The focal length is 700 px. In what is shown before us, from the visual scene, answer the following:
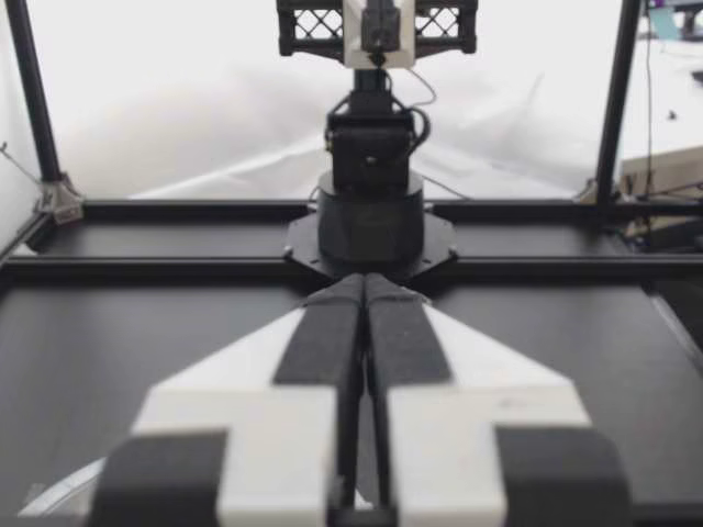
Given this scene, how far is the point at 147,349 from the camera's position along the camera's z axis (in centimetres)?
66.9

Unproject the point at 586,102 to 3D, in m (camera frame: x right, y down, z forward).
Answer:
(0.323, -0.239, 1.066)

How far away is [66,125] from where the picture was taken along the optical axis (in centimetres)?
96.1

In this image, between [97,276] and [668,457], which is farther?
[97,276]

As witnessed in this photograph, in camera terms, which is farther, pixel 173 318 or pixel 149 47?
pixel 149 47

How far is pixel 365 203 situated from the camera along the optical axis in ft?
2.198

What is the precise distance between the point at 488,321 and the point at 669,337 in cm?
17.7

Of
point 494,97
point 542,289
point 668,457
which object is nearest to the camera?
point 668,457

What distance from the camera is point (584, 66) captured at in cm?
104.8

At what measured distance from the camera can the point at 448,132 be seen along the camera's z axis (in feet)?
3.682

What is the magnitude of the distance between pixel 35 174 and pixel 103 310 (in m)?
0.291

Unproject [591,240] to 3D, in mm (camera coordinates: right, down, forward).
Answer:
(268, -23, 862)

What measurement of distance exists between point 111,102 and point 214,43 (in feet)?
0.552

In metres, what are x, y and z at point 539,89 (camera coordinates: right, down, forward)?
(0.256, -0.262, 1.079)

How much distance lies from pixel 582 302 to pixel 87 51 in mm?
720

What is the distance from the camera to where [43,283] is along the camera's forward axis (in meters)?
0.780

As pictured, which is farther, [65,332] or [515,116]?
[515,116]

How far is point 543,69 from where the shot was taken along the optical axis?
3.490ft

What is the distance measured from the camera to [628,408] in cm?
59.8

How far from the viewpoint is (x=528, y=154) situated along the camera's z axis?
108.3cm

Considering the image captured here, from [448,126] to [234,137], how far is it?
0.337 metres

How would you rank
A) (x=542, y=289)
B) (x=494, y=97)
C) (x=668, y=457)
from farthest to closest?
1. (x=494, y=97)
2. (x=542, y=289)
3. (x=668, y=457)

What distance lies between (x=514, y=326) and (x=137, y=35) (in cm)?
65.5
